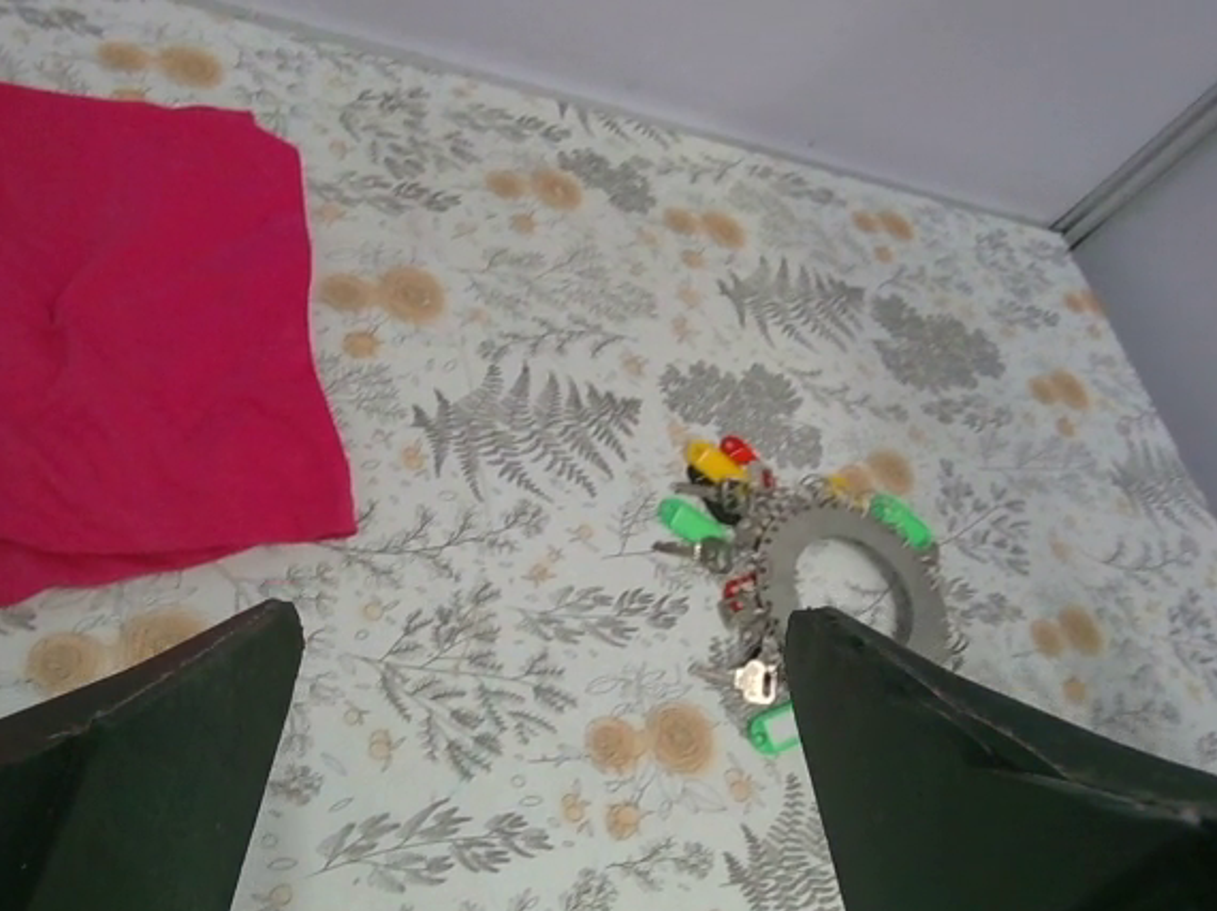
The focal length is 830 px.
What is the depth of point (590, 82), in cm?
69.6
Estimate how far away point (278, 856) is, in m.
0.352
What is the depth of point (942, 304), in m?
0.747
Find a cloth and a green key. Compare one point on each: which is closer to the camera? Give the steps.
Cloth: at (101, 406), depth ≈ 39.5 cm
Green key: at (893, 513), depth ≈ 58.4 cm
Comparison: 39.5 < 58.4
Closer to the camera: cloth
